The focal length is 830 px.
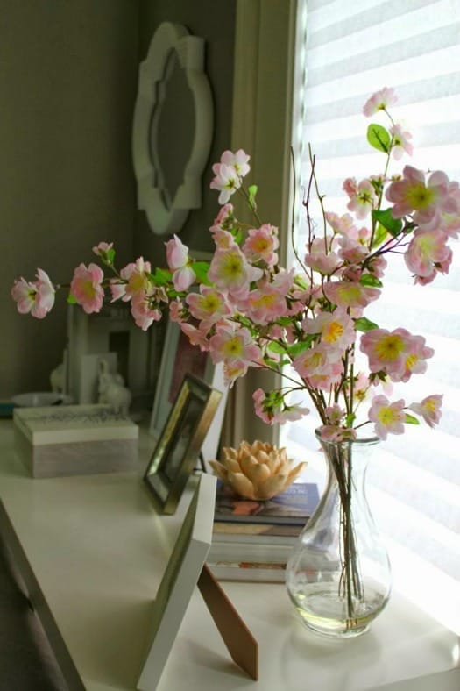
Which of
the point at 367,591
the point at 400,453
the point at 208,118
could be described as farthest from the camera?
the point at 208,118

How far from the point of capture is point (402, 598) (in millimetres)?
1139

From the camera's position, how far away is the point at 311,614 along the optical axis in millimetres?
997

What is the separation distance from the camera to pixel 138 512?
1.42 meters

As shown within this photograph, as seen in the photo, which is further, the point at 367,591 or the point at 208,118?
the point at 208,118

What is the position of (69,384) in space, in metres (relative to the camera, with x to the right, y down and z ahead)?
(-0.41, 0.10, 2.13)

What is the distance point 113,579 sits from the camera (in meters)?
1.16

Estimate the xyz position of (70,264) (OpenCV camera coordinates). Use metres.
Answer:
(-0.46, -0.23, 2.40)

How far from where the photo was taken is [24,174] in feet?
7.59

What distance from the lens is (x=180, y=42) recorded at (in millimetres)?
1908

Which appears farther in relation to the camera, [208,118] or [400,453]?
[208,118]

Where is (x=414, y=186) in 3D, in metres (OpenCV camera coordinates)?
(0.15, -0.13, 0.70)

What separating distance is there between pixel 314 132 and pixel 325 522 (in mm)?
744

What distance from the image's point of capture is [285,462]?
1.26 meters

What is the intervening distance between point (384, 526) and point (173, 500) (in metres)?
0.35

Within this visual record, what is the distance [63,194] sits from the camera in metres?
2.36

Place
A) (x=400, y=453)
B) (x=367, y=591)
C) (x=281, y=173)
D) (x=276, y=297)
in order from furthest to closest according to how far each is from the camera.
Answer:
(x=281, y=173) → (x=400, y=453) → (x=367, y=591) → (x=276, y=297)

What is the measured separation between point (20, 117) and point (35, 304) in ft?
5.08

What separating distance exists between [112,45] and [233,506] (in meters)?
1.61

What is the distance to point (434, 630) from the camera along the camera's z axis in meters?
1.04

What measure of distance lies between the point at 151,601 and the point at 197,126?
113 cm

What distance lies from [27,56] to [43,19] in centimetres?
11

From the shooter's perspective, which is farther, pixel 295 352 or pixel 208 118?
pixel 208 118
